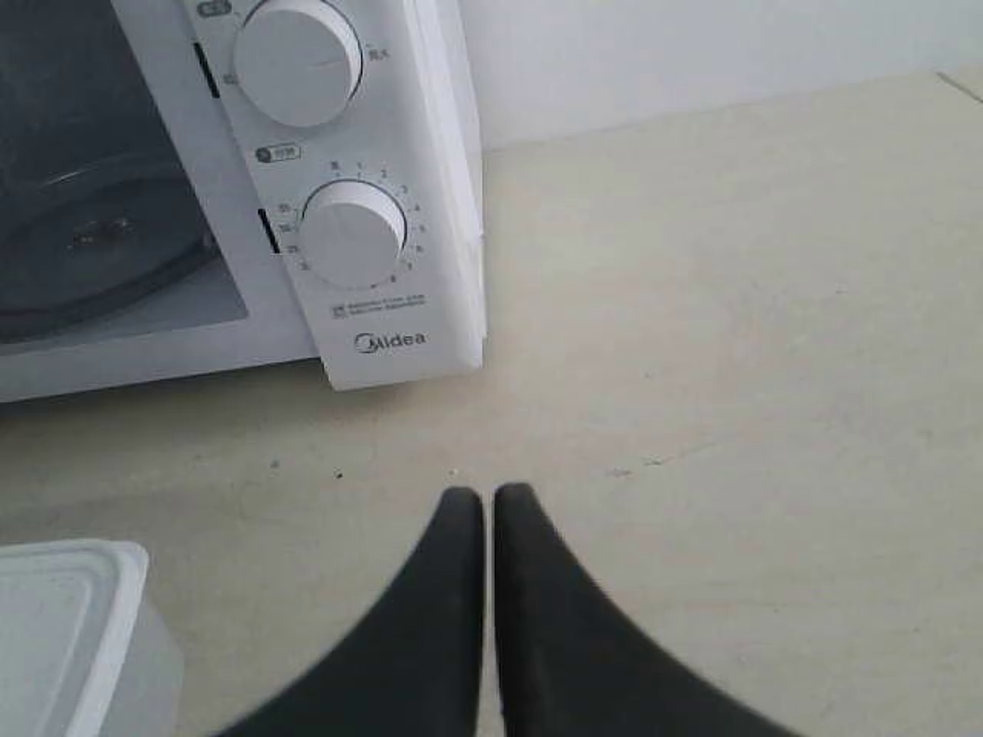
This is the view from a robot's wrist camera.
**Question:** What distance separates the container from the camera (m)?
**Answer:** 0.234 metres

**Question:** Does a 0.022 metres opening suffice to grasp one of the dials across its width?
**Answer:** no

